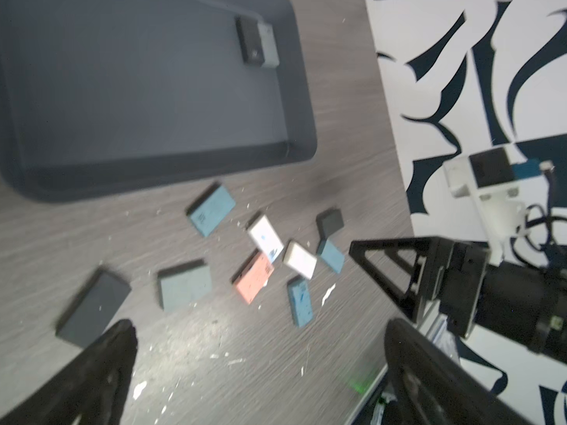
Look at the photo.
**Question:** Tearing strips off a print of this image starting at its top, which of the blue eraser at (x=216, y=205) or the pink eraser at (x=255, y=275) is torn away first?
**Answer:** The blue eraser

**Question:** The gripper is over the dark grey eraser at (x=84, y=325) and must go to the pink eraser at (x=255, y=275). Which way across the image should it move, right or left?
**Answer:** Right

**Question:** If a scanner moves across this frame left to right, which of the dark grey eraser at (x=84, y=325) or the pink eraser at (x=255, y=275) gets scanned earlier?
**Answer:** The dark grey eraser

**Question:** If the gripper moved left, as seen from its wrist camera, would that carry it toward the white eraser at (x=299, y=259)?
**Answer:** No

